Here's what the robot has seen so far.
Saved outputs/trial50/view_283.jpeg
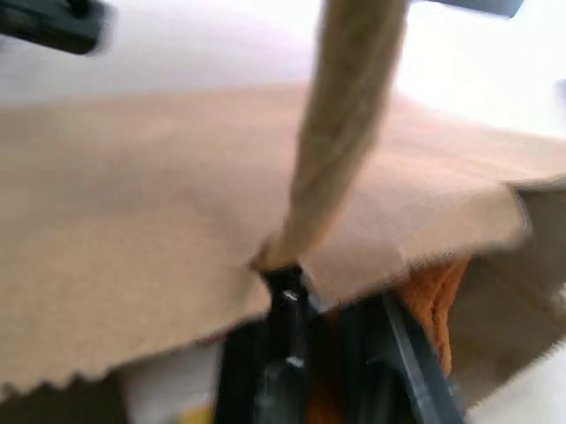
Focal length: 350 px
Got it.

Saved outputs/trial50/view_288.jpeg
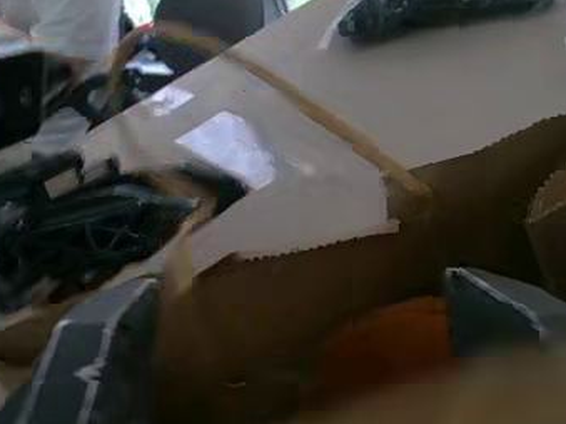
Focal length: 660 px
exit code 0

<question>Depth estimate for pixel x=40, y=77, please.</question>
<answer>28.6 cm</answer>
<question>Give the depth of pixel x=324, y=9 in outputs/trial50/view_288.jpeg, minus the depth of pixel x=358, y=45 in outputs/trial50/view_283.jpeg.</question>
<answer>66.7 cm</answer>
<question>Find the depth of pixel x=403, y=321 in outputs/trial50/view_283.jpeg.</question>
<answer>6.3 cm</answer>
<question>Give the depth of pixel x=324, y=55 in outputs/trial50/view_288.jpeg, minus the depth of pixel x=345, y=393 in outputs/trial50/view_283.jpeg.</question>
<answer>56.0 cm</answer>
